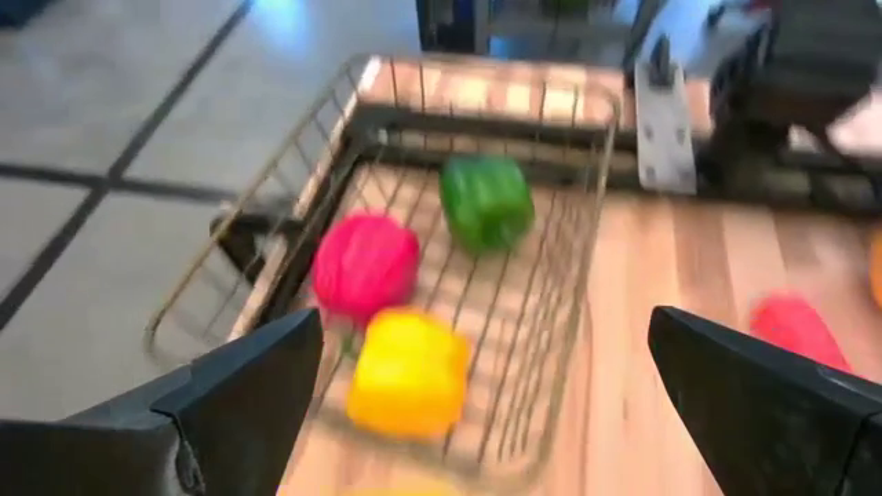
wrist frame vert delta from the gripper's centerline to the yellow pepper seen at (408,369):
down: 0.103 meters
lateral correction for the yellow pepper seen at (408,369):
left
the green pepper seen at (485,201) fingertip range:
0.248 meters
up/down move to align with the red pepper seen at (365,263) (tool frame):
down: 0.061 meters
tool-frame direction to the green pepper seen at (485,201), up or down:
down
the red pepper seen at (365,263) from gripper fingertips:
0.221 meters
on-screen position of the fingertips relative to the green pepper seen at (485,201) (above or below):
below
